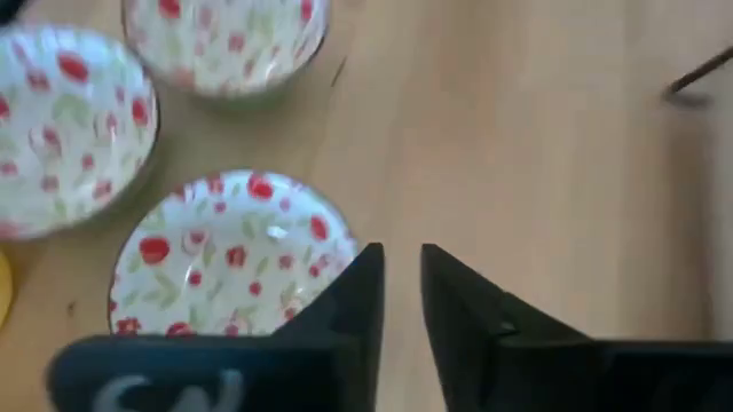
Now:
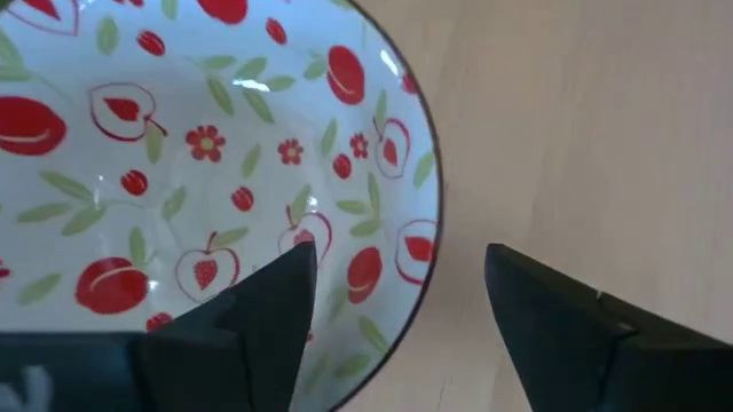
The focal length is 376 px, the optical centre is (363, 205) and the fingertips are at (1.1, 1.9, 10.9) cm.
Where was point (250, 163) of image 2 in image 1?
[261, 267]
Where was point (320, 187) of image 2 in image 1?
[301, 282]
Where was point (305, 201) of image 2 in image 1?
[292, 291]
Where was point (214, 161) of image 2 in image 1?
[240, 266]
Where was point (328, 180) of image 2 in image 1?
[306, 278]
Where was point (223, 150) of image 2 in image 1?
[246, 260]
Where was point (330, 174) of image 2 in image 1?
[307, 275]
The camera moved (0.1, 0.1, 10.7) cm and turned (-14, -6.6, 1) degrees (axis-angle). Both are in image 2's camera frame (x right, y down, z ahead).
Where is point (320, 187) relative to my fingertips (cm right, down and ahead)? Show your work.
In image 1: (301, 282)
Lens distortion: small, but the shift is too small to rely on once the turn is undone
Depth by eye ≈ 15.6 cm
Right of the camera = (x - centre x) × depth / focal length = (320 - 363) × 15.6 / 376 = -1.8 cm
Down from the camera = (y - centre y) × depth / focal length = (187 - 205) × 15.6 / 376 = -0.7 cm
Offset = (right, down, depth) - fingertips = (-1.8, -0.7, 15.6) - (1.1, 1.9, 10.9) = (-2.9, -2.6, 4.7) cm
Between the fingers? no
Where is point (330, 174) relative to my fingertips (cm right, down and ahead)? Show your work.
In image 1: (307, 275)
Lens distortion: small, but the shift is too small to rely on once the turn is undone
Depth by eye ≈ 15.3 cm
Right of the camera = (x - centre x) × depth / focal length = (330 - 363) × 15.3 / 376 = -1.3 cm
Down from the camera = (y - centre y) × depth / focal length = (174 - 205) × 15.3 / 376 = -1.3 cm
Offset = (right, down, depth) - fingertips = (-1.3, -1.3, 15.3) - (1.1, 1.9, 10.9) = (-2.4, -3.2, 4.4) cm
Between the fingers? no
